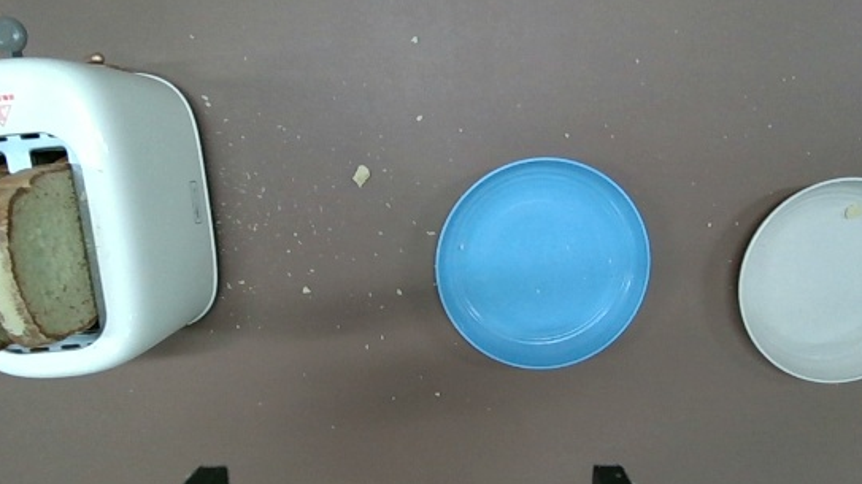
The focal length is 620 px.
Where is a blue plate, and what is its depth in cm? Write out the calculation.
Location: (543, 262)
Endpoints: (435, 263), (650, 263)
Span in the image = 650 - 435 = 215 px
Physical span ≈ 19.9 cm
Distance = focal length · physical span / span in the image = 620 · 19.9 / 215 = 57.4 cm
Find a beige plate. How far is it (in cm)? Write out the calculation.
Location: (842, 280)
Endpoints: (842, 178), (842, 381)
Span in the image = 381 - 178 = 203 px
Physical span ≈ 19.8 cm
Distance = focal length · physical span / span in the image = 620 · 19.8 / 203 = 60.5 cm
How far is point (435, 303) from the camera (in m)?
0.59
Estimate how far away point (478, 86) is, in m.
0.56
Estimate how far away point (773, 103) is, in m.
0.57
